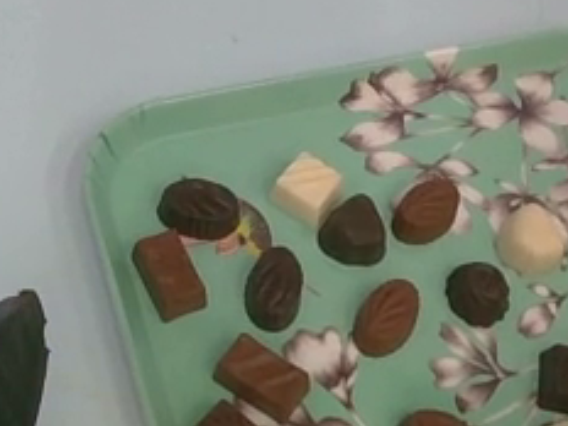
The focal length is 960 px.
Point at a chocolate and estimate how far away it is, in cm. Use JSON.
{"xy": [253, 373], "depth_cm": 38.1}
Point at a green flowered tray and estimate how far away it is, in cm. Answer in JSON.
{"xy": [564, 121], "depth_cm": 49.9}
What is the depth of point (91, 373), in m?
0.38
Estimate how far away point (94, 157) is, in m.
0.42
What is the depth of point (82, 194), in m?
0.43
